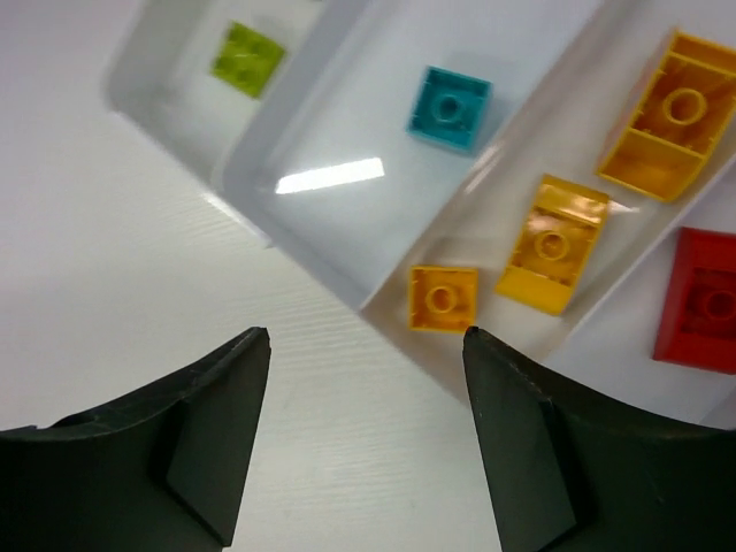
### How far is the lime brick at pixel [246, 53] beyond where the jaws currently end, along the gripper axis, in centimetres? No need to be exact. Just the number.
17

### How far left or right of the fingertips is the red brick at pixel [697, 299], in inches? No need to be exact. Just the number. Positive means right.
+6

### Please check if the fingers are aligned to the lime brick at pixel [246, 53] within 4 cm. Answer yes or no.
No.

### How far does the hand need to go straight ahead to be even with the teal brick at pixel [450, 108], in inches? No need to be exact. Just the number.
5

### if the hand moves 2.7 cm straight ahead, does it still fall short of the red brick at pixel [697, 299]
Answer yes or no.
Yes.

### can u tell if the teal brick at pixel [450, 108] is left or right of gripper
right

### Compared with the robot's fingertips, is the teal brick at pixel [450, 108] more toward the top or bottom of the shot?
Top.

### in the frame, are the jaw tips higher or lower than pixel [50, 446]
Higher.

